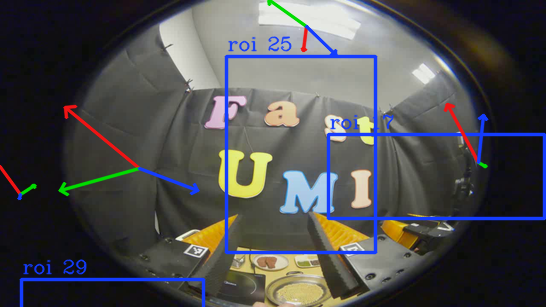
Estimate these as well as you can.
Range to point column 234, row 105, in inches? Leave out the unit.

41.6

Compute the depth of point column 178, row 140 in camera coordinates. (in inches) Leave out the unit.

34.9

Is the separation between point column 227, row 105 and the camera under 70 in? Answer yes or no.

Yes

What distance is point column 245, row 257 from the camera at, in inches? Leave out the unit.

23.8

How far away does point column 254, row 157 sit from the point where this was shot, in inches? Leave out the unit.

34.7

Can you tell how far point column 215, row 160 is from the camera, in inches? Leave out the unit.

34.1

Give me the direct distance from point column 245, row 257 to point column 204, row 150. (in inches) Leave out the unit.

34.1

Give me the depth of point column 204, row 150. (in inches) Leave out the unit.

34.9

